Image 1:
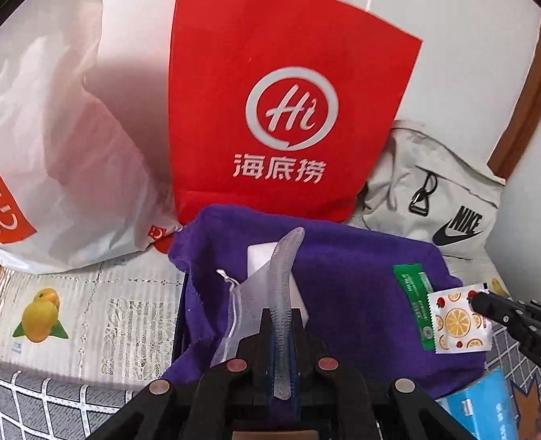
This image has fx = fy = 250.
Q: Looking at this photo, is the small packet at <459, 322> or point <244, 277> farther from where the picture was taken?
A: Point <244, 277>.
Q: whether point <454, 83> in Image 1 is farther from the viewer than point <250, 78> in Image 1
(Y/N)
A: Y.
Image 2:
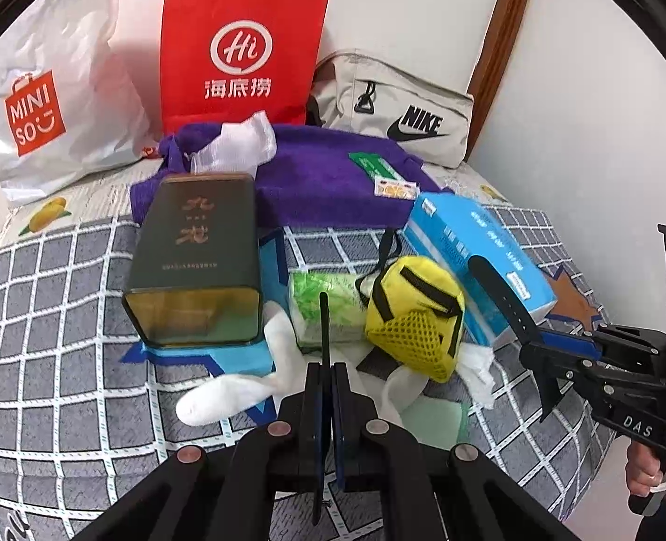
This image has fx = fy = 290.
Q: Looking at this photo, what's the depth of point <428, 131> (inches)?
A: 18.3 in.
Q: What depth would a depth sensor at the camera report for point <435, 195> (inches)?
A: 10.8 in.
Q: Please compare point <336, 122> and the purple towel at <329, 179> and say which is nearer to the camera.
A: The purple towel at <329, 179>.
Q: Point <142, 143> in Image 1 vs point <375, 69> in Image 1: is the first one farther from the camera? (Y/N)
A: Y.
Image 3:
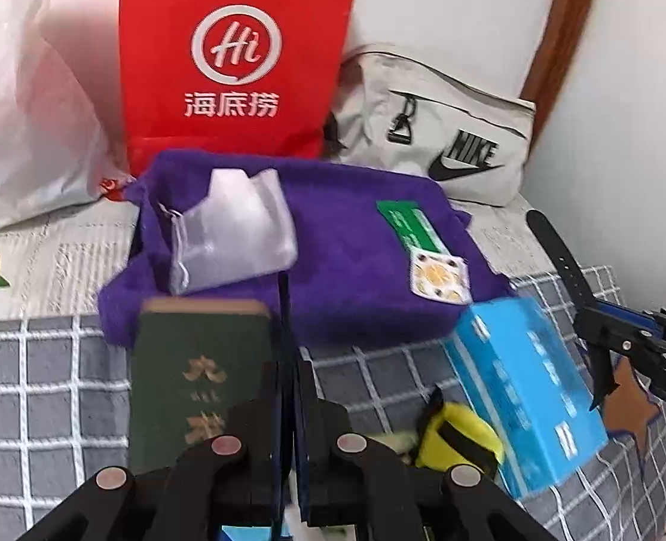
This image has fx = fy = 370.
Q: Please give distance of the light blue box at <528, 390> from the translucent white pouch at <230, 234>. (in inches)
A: 10.0 in.
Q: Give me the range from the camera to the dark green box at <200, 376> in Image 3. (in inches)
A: 6.8 in.
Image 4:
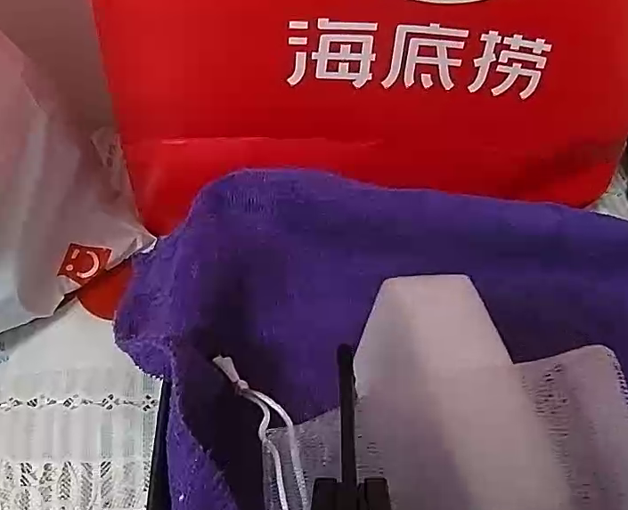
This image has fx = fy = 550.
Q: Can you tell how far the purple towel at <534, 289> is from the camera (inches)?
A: 8.9 in.
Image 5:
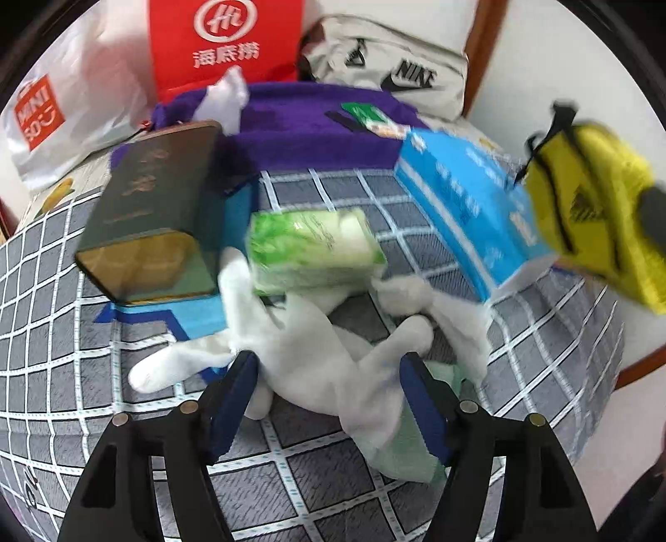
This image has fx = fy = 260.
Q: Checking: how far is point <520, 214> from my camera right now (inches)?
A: 5.7 in.
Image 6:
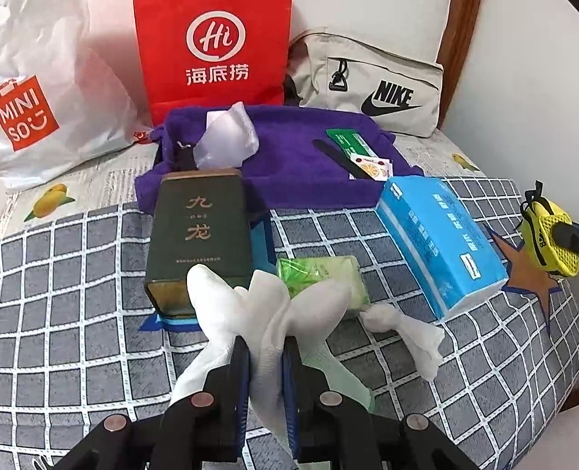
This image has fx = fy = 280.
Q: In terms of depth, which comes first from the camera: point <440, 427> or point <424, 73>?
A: Point <440, 427>.
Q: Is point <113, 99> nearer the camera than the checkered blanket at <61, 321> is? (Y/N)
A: N.
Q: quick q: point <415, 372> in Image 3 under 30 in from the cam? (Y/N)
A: Y.
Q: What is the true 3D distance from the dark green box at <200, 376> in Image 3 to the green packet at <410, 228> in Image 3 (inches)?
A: 11.8 in.
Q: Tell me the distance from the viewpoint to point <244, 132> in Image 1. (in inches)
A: 8.9 in.
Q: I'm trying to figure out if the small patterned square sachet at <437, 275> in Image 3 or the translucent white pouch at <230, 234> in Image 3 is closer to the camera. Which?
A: The translucent white pouch.
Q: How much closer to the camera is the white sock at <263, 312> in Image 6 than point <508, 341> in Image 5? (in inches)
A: 1.5 in.
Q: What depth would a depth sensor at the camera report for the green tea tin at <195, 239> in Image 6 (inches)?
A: 7.8 in.
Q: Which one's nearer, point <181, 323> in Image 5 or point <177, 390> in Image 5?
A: Point <177, 390> in Image 5.
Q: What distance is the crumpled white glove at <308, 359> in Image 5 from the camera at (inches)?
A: 4.6 in.
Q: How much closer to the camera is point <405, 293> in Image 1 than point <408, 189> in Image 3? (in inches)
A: 6.6 in.
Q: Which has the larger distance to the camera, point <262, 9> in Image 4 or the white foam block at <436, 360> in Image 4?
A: Point <262, 9> in Image 4.
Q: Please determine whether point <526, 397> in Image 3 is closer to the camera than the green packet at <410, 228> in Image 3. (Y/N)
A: Y.
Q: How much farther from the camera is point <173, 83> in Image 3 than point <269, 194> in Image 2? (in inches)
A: 2.3 in.
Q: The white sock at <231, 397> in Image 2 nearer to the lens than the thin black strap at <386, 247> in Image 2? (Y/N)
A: Y.
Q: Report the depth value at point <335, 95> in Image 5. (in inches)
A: 12.4 in.
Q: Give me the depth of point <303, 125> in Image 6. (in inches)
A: 17.9 in.
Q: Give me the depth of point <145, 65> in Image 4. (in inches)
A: 7.2 in.
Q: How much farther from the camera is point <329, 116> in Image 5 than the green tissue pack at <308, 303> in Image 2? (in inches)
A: 4.2 in.
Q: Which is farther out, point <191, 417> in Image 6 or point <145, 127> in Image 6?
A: Point <145, 127> in Image 6.
